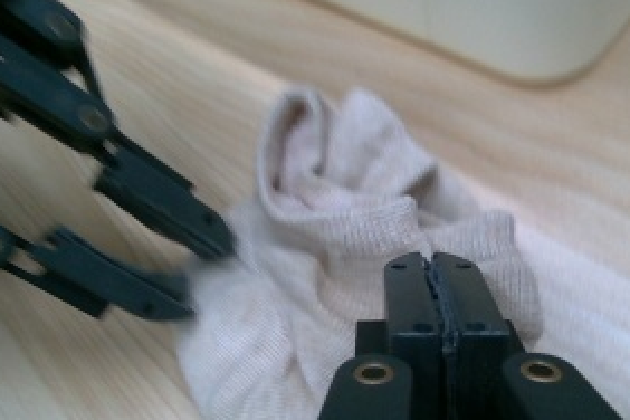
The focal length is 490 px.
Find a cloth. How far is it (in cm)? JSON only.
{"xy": [358, 202], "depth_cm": 11.5}
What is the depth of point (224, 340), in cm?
12.1
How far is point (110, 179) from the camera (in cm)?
12.0
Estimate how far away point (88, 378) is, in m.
0.145
